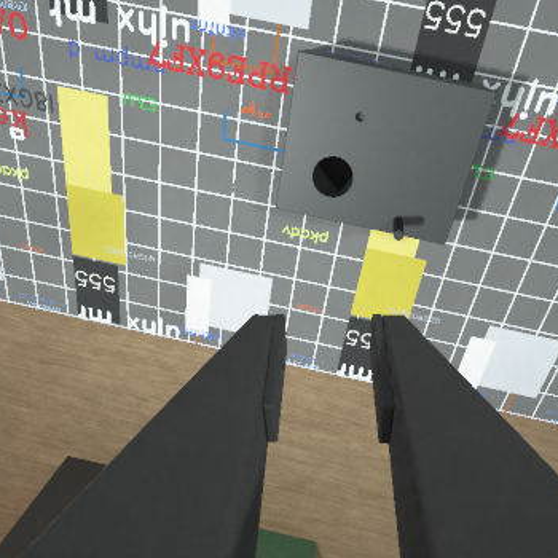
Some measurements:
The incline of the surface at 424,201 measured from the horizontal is 0 degrees.
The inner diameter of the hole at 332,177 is 23 millimetres.
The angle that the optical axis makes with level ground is 61 degrees.
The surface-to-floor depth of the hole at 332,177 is 44 millimetres.
